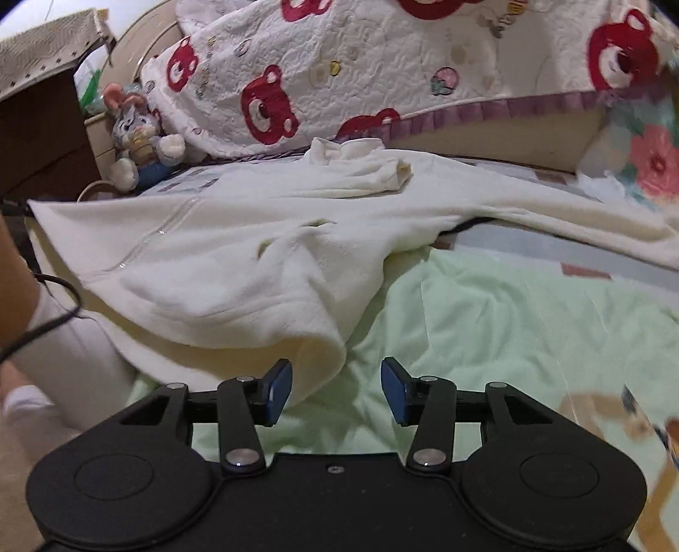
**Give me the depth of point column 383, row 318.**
250 mm

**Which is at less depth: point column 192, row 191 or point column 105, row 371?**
point column 105, row 371

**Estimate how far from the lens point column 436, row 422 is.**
71 mm

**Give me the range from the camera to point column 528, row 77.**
457 mm

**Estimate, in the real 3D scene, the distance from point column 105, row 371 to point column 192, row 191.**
682 mm

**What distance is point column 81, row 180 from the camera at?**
715 mm

